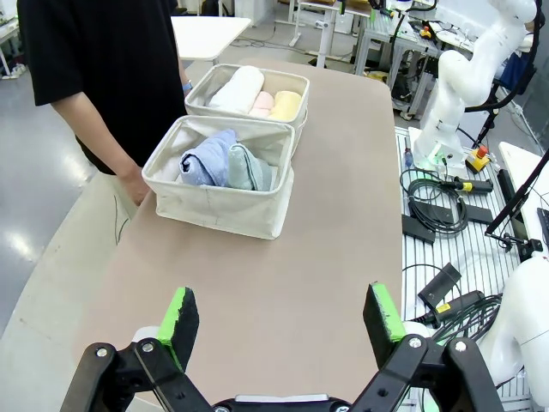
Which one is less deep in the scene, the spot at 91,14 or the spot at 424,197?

The spot at 91,14 is nearer the lens.

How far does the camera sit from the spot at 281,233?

64.7 centimetres or so.

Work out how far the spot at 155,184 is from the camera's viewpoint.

Roughly 56.8 centimetres.

